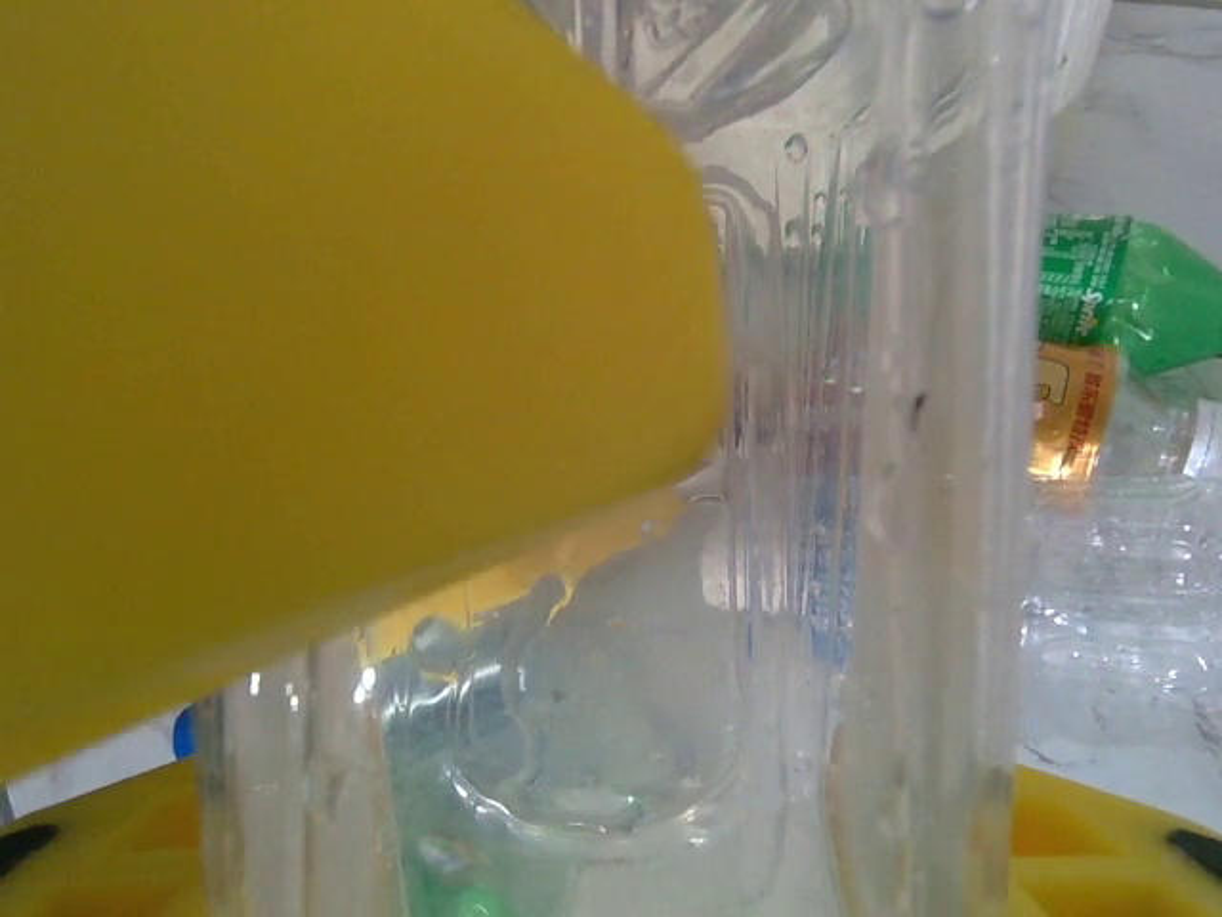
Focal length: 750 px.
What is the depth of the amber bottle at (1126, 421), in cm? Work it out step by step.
Actual span ≈ 3.6 cm
Edge pixels: (1125, 475), (1129, 366)
Apparent span = sqrt((1129 - 1125)^2 + (475 - 366)^2) = 109 px
Distance from the camera = focal length * actual span / apparent span = 750 * 3.6 / 109 = 24.8 cm
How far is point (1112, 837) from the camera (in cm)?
6.3
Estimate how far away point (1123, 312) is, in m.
0.257
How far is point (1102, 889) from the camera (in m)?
0.058
